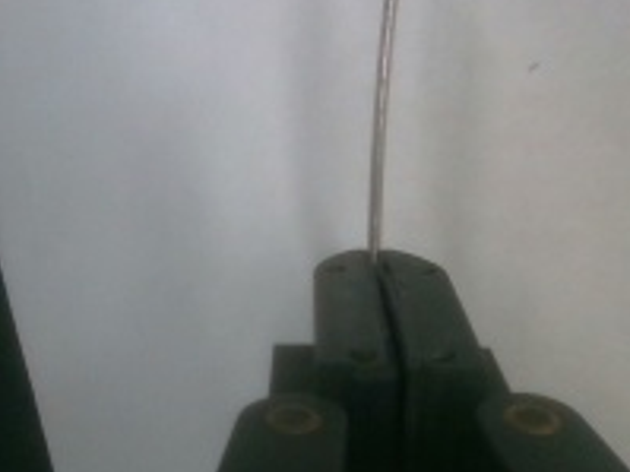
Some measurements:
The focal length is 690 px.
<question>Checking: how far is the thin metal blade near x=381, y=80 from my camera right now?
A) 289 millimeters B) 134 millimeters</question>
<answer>B)</answer>
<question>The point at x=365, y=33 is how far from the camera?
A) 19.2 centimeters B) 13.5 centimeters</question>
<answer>B)</answer>
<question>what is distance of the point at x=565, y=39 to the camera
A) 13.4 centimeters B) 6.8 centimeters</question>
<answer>A)</answer>
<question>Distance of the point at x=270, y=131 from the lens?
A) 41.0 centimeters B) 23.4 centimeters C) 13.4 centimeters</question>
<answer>C)</answer>
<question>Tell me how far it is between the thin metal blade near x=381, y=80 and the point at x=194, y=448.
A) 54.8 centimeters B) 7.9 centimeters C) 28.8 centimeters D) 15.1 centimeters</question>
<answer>B)</answer>
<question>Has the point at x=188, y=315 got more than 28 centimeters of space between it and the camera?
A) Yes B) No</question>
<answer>B)</answer>
